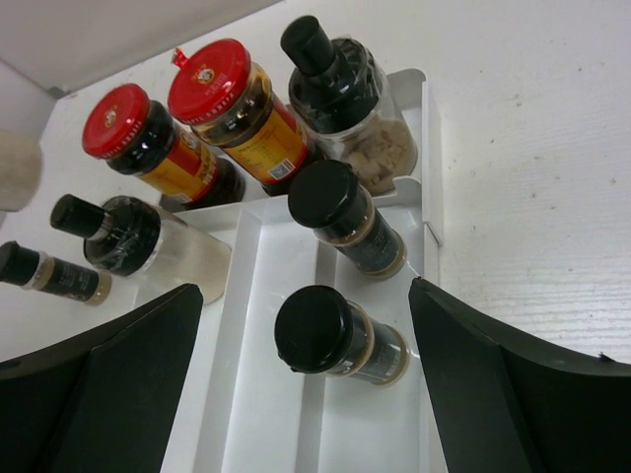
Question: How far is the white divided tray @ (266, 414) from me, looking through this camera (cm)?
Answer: 28.9 cm or so.

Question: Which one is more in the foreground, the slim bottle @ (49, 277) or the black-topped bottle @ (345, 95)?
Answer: the black-topped bottle

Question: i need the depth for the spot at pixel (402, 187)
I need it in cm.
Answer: Close to 28.0 cm.

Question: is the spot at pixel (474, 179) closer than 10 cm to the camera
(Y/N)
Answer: N

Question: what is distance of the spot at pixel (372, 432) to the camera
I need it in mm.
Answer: Estimated at 251 mm.

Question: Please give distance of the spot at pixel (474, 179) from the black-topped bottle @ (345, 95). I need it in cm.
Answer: Just about 12.3 cm.

